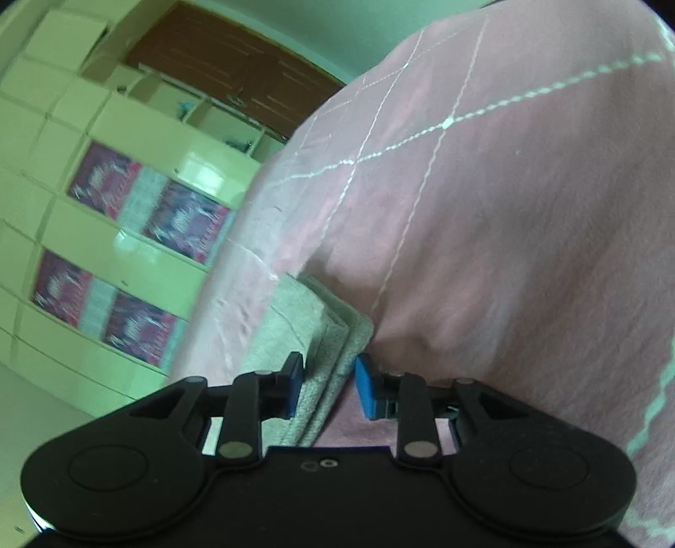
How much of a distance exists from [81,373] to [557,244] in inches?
93.57

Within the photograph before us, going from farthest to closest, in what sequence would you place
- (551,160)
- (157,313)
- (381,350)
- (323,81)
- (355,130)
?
(323,81) → (157,313) → (355,130) → (381,350) → (551,160)

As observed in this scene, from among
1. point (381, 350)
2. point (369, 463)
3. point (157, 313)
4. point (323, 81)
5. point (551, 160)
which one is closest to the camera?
point (369, 463)

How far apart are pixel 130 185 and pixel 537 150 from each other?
6.677ft

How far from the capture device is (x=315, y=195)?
37.4 cm

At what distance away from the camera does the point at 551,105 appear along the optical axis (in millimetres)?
98

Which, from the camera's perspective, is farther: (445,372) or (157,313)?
(157,313)

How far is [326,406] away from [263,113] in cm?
249.5

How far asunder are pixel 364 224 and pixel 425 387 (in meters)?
0.155

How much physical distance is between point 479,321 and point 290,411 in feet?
0.246

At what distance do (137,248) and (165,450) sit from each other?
1.985 meters

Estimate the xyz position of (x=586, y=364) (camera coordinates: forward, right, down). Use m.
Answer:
(0.066, 0.072, 0.021)

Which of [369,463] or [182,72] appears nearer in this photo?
[369,463]

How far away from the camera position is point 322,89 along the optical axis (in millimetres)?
2288

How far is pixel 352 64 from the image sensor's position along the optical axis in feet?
7.051

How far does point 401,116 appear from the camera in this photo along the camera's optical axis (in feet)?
0.781

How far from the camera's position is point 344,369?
0.475 feet

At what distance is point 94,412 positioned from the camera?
5.345ft

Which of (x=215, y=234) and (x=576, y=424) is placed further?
(x=215, y=234)

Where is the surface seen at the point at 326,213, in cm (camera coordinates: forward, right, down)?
(31.3, -0.6, -7.6)

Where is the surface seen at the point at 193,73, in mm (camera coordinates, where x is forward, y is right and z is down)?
(1859, -1071, -1665)

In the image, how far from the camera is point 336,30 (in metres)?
1.781

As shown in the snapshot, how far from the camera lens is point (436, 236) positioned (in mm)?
147
